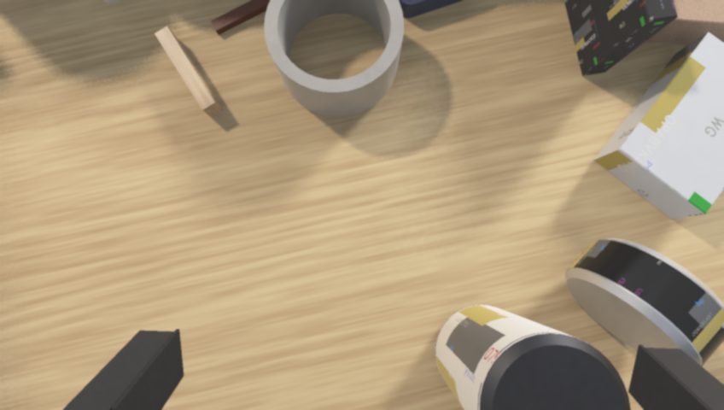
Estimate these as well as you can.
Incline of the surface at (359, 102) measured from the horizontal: 90°
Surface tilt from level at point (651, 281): 29°
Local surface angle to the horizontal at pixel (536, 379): 0°
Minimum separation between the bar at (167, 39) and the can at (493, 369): 22.9 cm
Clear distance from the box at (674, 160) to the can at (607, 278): 5.7 cm
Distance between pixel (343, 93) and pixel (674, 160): 22.8 cm
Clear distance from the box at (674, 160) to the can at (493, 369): 13.2 cm
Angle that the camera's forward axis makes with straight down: 7°
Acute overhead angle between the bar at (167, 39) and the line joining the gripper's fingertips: 55°
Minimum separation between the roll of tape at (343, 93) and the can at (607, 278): 17.5 cm
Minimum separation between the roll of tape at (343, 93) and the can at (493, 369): 16.4 cm
